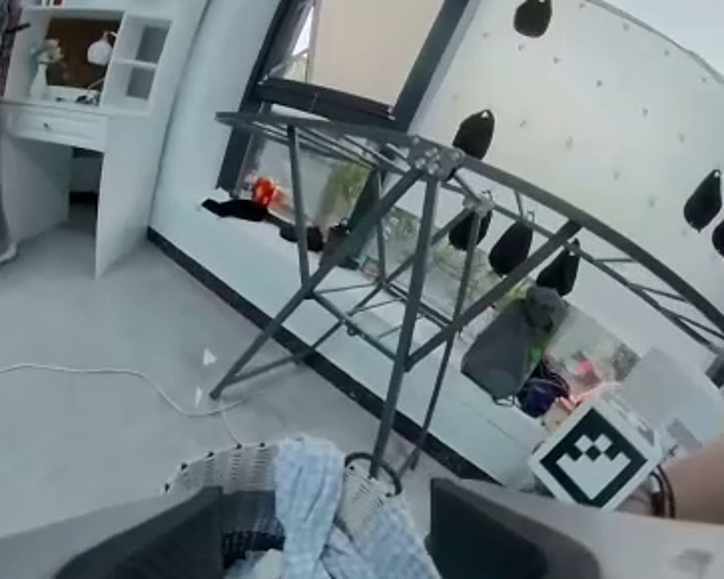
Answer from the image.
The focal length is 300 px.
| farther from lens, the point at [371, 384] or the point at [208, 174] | the point at [208, 174] |
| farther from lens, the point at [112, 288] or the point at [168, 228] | the point at [168, 228] |
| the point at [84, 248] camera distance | 1.28 m |
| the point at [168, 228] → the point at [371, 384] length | 1.43 m |
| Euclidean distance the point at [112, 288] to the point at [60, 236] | 0.68 m |
